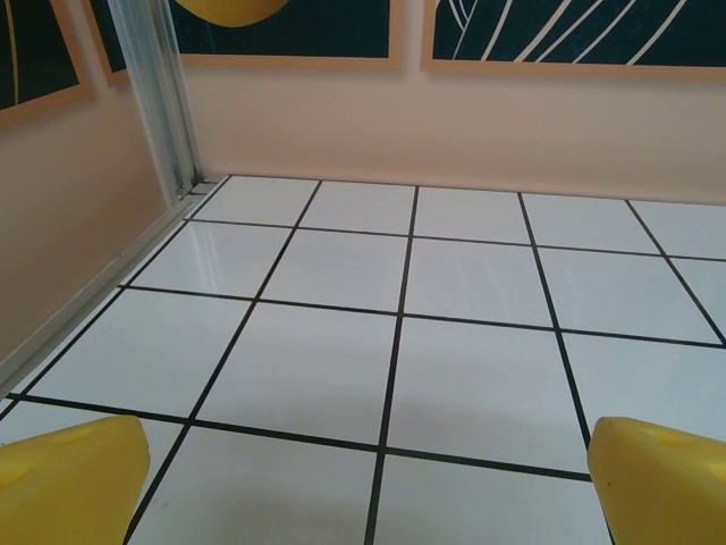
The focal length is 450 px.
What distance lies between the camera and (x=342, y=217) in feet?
1.324

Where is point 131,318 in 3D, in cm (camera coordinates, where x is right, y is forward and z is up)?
(-15.2, 29.4, -2.9)

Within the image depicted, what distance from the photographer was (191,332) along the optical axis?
284mm

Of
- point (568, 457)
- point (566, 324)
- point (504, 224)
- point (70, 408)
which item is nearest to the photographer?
point (568, 457)

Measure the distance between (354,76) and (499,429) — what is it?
35.9 centimetres

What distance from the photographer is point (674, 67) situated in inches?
15.50

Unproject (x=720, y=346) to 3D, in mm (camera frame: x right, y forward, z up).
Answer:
(218, 268, -43)

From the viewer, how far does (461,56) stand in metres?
0.417

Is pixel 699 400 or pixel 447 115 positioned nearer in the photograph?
pixel 699 400

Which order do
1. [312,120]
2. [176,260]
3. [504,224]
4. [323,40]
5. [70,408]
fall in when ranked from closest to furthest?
[70,408], [176,260], [504,224], [323,40], [312,120]

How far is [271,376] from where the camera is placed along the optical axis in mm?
254

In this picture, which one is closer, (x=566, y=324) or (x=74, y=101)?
(x=566, y=324)

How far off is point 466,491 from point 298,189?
333 millimetres

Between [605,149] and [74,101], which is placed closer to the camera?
[74,101]

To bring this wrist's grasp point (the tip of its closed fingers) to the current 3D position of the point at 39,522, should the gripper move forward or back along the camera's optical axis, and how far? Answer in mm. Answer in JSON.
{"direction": "back", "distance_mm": 29}

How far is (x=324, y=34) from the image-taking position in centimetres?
42.7

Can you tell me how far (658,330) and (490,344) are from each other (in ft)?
0.360

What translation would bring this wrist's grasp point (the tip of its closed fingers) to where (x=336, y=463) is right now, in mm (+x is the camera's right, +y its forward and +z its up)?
(-13, 116, -54)

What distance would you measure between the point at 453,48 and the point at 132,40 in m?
0.302

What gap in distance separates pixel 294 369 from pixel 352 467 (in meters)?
0.070

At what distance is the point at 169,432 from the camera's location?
0.224 meters

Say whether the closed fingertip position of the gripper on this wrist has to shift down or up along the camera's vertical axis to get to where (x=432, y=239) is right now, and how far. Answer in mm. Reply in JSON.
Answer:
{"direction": "up", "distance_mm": 64}

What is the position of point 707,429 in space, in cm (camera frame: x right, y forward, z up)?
(17.3, 22.2, -7.7)

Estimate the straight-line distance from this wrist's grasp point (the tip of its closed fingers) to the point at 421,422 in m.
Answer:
0.143

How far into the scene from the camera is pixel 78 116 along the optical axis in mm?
376

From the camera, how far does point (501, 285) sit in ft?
1.053

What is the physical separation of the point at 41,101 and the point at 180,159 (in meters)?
0.164
